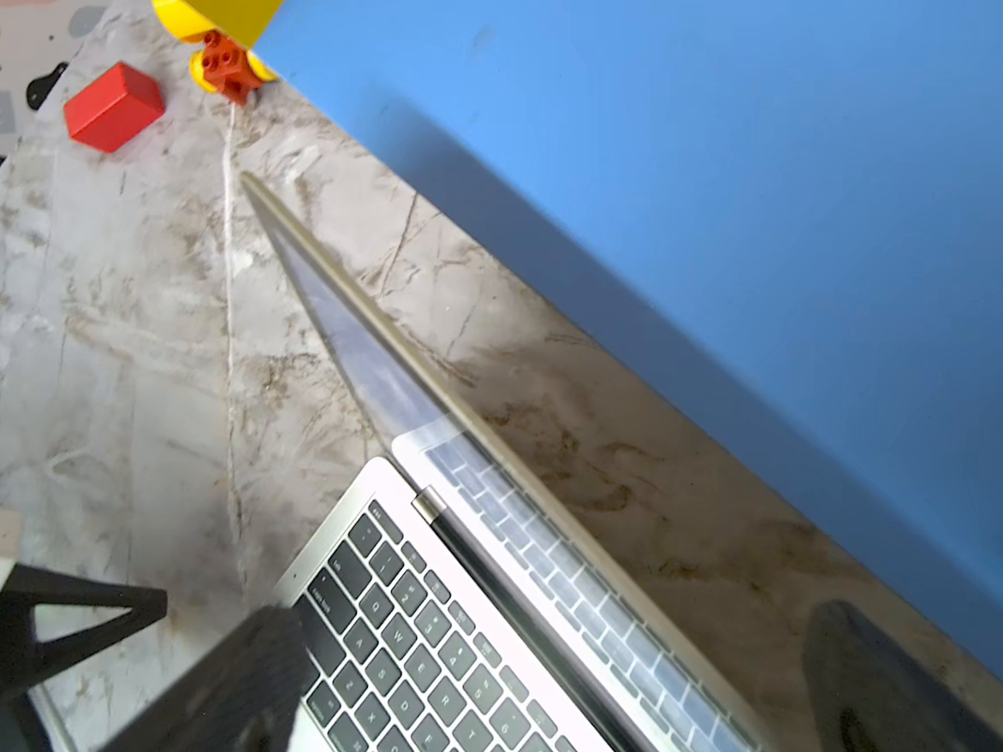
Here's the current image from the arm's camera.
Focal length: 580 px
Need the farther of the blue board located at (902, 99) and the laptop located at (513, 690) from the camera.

laptop

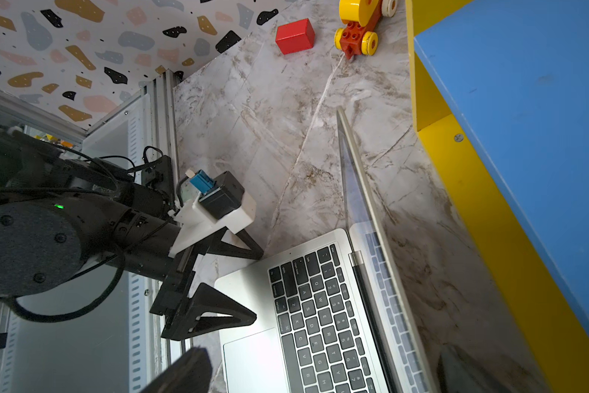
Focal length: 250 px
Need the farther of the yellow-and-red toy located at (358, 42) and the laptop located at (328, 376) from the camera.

yellow-and-red toy

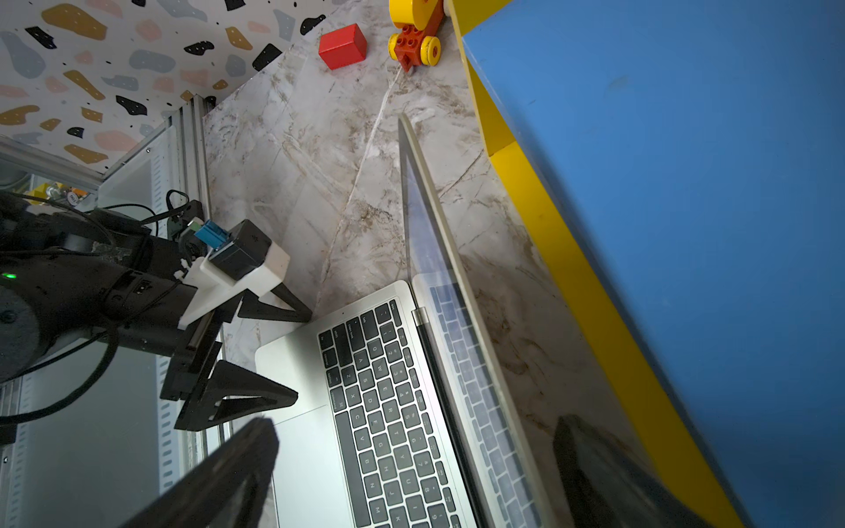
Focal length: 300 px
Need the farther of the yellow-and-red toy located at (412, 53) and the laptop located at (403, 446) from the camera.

yellow-and-red toy

